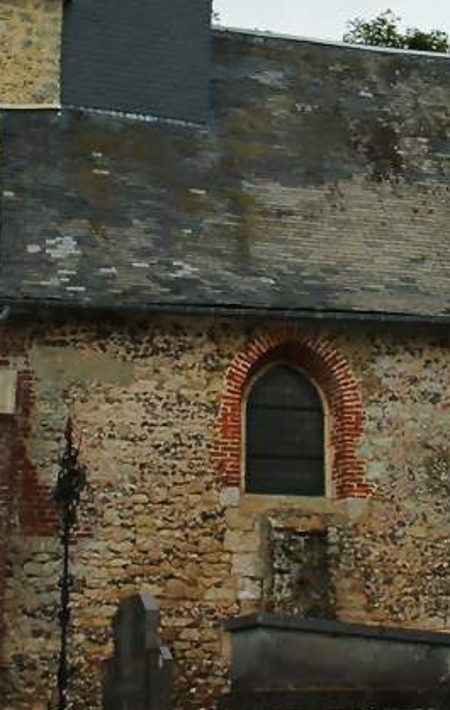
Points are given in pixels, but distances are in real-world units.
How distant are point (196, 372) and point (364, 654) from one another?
3606mm

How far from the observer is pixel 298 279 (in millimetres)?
15424

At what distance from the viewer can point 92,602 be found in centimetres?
1431

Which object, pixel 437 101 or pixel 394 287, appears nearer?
pixel 394 287

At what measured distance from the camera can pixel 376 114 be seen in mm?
18808

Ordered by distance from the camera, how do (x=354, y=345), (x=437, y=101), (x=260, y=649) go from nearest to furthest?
(x=260, y=649) → (x=354, y=345) → (x=437, y=101)

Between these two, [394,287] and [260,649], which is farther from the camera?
[394,287]

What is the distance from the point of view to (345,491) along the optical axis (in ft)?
49.8

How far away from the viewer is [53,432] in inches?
572

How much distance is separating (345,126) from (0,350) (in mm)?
6213

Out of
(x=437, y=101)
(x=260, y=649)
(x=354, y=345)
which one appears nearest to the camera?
(x=260, y=649)

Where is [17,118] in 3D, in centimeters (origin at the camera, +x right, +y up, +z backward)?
(-248, 282, -1688)

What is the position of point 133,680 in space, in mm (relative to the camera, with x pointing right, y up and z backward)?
(-773, -2772, -12815)

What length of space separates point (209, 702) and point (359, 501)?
249 cm

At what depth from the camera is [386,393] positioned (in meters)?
15.5

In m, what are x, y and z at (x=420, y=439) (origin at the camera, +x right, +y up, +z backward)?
(2.11, -0.90, -15.43)

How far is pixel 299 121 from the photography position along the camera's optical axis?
18.3 metres

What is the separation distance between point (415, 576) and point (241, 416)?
245 centimetres

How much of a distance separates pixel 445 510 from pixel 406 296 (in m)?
2.32

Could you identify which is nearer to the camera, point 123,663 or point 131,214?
point 123,663

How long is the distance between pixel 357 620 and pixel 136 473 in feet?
8.85

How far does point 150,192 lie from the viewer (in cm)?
1637

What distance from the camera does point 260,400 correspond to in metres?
15.6
